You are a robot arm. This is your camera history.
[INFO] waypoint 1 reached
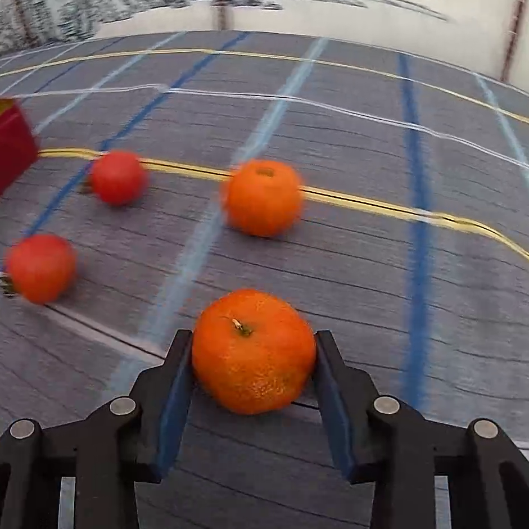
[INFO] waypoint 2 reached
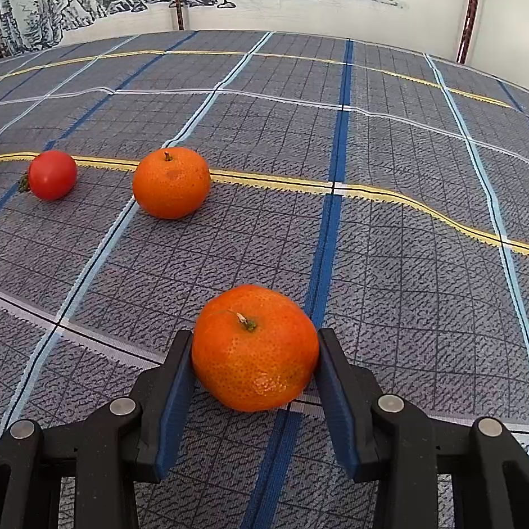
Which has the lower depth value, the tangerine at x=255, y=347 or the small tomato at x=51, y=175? The tangerine.
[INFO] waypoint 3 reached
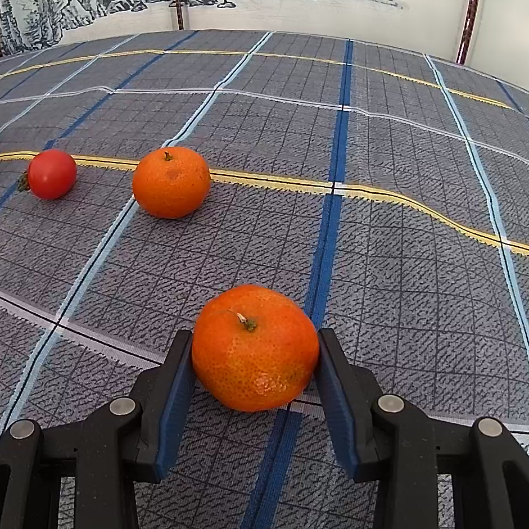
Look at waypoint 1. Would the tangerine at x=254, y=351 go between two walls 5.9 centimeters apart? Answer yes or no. Yes.
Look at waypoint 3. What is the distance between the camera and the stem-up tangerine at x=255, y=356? 9.4 centimeters.
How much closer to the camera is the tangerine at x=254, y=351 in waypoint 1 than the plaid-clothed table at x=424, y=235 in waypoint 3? 6.6 centimeters.
